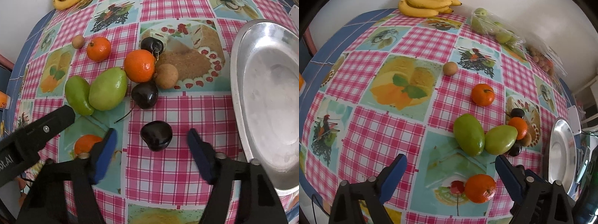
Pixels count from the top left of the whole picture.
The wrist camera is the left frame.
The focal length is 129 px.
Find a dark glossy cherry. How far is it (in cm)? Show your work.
Location: (156, 138)
Edge pixels: (146, 143), (170, 125)
Size in the image = √((170 − 146)² + (143 − 125)²) = 30 px
Actual size ≈ 2.8 cm
Distance = focal length × actual size / size in the image = 129 × 2.8 / 30 = 12.0 cm
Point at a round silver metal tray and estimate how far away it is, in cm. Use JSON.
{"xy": [244, 71], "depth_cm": 12.3}
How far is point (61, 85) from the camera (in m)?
0.190
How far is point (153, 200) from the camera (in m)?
0.109
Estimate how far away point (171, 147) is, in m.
0.125
